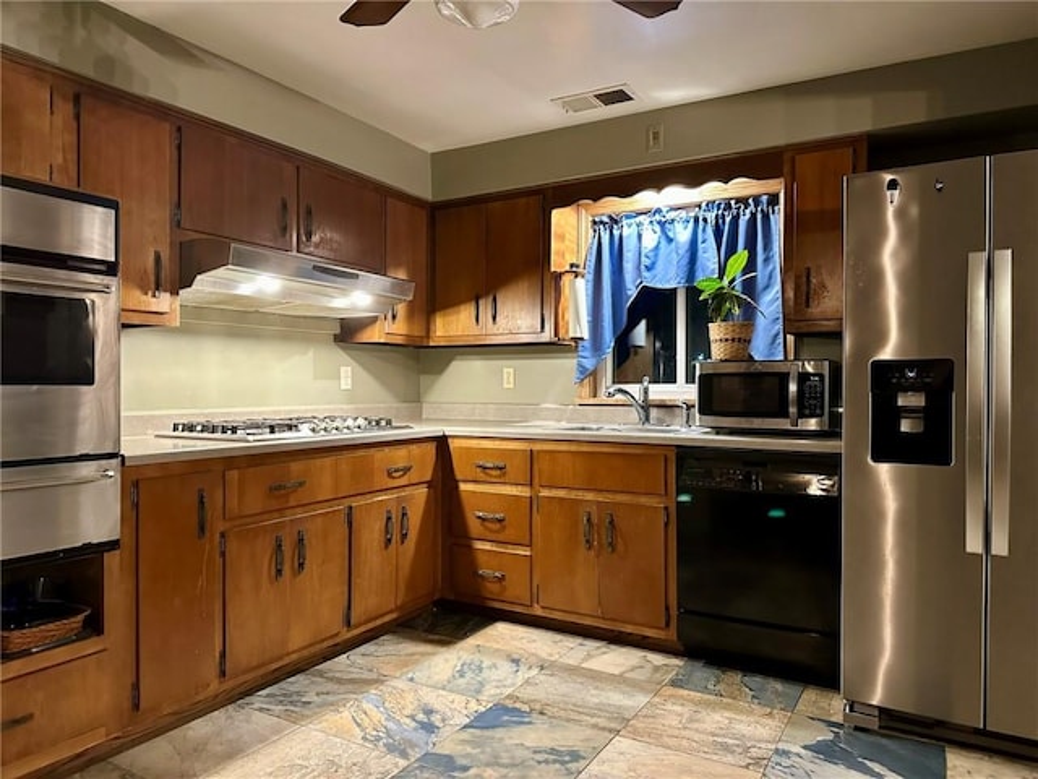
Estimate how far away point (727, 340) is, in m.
3.146
